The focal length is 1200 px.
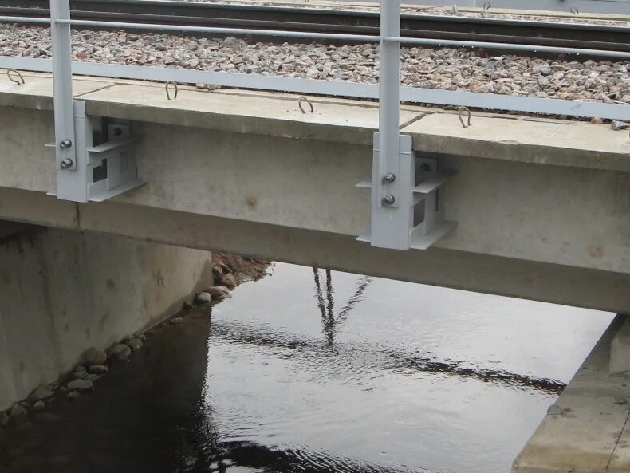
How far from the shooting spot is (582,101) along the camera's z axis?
22.4ft

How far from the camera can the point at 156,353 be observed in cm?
1379

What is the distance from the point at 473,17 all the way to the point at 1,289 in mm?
5354

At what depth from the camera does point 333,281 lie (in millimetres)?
16712

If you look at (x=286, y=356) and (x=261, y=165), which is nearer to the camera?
(x=261, y=165)

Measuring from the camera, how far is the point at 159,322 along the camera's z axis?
14715 mm

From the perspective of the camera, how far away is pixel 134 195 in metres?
8.00

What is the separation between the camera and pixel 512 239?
22.6 ft

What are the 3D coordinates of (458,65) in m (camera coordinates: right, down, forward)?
(0.97, -1.16, 8.22)

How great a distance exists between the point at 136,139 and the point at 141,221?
1.21 m

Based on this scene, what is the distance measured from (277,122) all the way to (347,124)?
0.44 metres

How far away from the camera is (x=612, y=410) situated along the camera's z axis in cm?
699

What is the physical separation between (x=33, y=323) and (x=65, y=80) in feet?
18.0

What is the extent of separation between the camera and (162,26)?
21.5ft

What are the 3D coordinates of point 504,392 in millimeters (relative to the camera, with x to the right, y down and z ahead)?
(1947, 1613, 12789)

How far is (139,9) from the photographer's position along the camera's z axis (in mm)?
10436

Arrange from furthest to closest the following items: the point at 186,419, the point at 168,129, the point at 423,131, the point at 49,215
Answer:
the point at 186,419
the point at 49,215
the point at 168,129
the point at 423,131

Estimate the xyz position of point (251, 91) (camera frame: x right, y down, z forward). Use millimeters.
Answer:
(-409, -938, 7731)

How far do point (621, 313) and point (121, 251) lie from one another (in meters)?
7.42

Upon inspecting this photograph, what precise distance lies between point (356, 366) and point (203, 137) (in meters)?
6.30

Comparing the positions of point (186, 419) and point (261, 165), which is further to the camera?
point (186, 419)

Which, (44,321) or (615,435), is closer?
(615,435)

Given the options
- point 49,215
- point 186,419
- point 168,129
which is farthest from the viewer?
point 186,419
